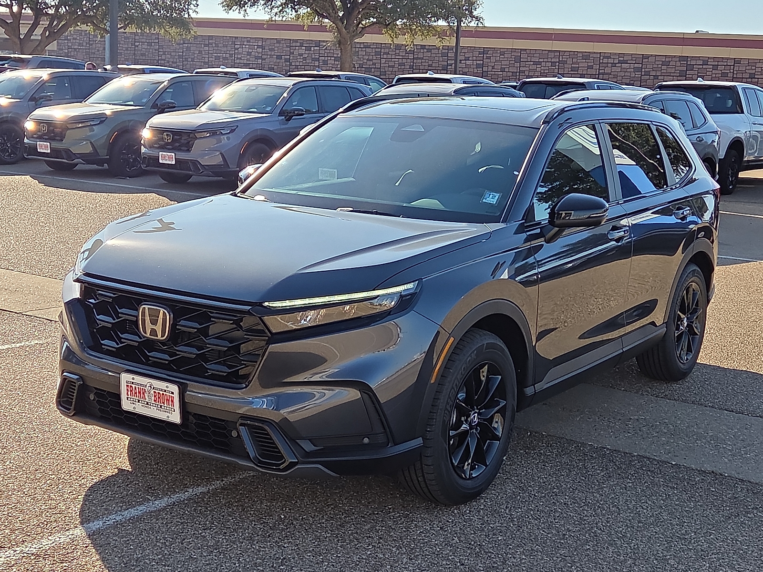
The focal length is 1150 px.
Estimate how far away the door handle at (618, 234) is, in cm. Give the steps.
Edge pixels: (606, 234), (629, 234)
True size ≈ 11.3 cm
Apparent size = 629 − 606 = 23 px
Depth = focal length × true size / apparent size = 1150 × 11.3 / 23 = 565.0 cm
